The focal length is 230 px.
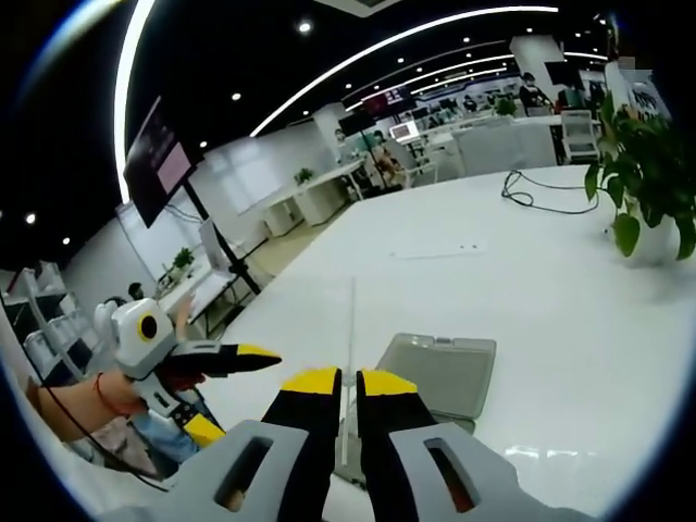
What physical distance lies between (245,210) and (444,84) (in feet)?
21.542

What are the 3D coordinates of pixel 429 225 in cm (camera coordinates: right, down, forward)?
(24.9, -12.7, 67.7)

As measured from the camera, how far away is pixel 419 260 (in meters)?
0.548

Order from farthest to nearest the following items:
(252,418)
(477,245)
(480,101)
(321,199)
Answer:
(480,101) → (321,199) → (477,245) → (252,418)

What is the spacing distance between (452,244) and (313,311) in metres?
0.391

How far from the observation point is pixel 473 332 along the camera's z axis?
31.5 centimetres

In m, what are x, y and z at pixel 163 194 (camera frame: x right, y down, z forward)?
(-0.735, -0.288, 0.664)

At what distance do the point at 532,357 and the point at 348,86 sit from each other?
6.257 metres

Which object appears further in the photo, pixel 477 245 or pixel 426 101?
pixel 426 101

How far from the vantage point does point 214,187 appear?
431.5cm

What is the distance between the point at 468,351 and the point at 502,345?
6.1 cm

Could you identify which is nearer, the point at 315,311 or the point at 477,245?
the point at 477,245

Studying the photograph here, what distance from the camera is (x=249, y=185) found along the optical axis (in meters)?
4.860

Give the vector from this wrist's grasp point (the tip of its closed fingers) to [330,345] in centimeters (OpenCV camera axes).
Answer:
(-4.1, 9.6, 31.7)

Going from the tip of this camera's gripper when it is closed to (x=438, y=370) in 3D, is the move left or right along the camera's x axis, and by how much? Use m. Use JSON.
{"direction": "right", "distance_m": 0.117}

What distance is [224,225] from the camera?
4.477 m

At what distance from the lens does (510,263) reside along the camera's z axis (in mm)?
383

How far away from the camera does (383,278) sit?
21.85 inches

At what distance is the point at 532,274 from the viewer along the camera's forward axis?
13.00 inches

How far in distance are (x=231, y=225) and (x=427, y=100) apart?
257.64 inches

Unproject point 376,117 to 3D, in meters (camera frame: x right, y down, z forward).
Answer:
(0.328, -1.731, 2.272)

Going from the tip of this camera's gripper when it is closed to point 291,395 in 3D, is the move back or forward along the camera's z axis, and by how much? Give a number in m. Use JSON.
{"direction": "back", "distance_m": 0.052}

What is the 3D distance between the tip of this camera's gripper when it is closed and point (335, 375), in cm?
3.4

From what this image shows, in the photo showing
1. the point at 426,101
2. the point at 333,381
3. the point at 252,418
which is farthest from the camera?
the point at 426,101

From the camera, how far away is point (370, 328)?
0.433 metres

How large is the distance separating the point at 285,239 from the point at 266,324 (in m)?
4.055

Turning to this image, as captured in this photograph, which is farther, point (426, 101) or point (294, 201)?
point (426, 101)
